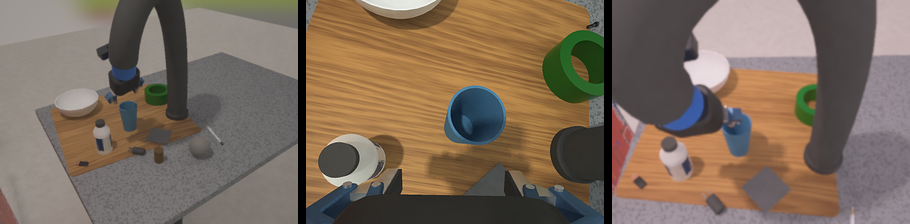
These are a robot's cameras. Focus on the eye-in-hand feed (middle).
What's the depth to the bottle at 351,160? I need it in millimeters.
185mm
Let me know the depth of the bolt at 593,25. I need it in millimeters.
417mm
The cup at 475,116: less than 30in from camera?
yes
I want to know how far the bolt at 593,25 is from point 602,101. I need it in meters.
0.152m
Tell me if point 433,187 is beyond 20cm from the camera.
yes
